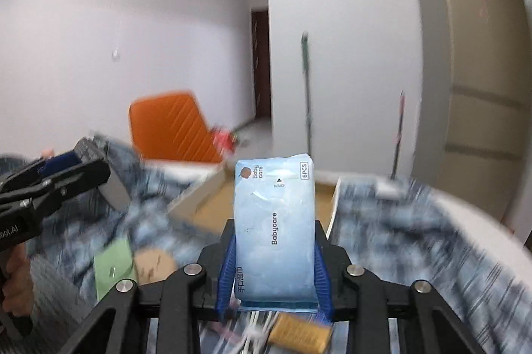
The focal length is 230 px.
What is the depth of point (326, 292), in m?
0.07
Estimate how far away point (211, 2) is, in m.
2.53
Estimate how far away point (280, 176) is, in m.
0.11
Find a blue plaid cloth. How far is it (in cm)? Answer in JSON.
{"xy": [404, 240], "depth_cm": 30.5}
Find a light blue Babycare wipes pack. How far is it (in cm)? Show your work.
Location: (274, 194)
Edges: (235, 234), (314, 232)
Span in pixels = sqrt((314 - 235)^2 + (234 - 232)^2) = 79 px
Real span: about 3.6 cm
Depth = focal length * real span / span in pixels = 230 * 3.6 / 79 = 10.5 cm
